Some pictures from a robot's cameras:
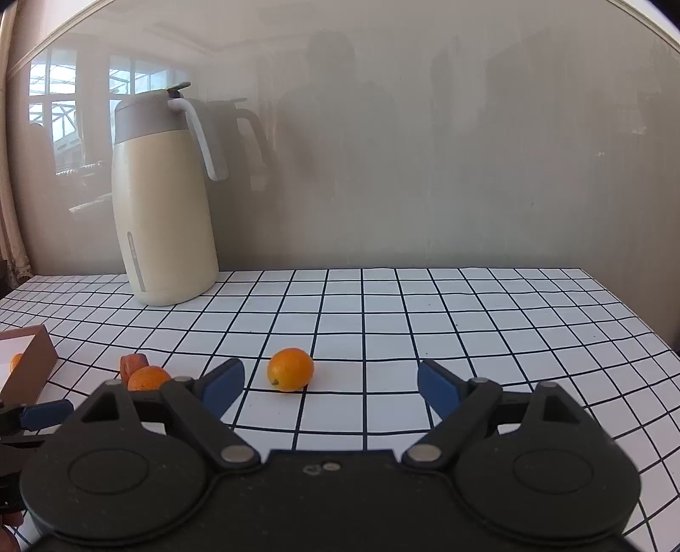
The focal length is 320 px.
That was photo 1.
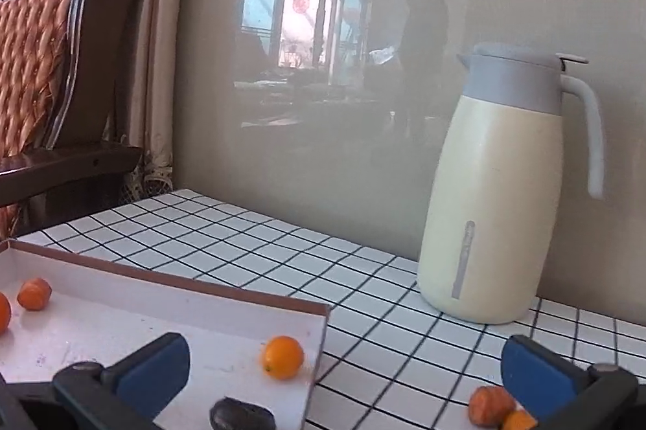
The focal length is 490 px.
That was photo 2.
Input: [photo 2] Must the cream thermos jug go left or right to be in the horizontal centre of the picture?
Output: left
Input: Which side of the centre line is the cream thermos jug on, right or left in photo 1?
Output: left
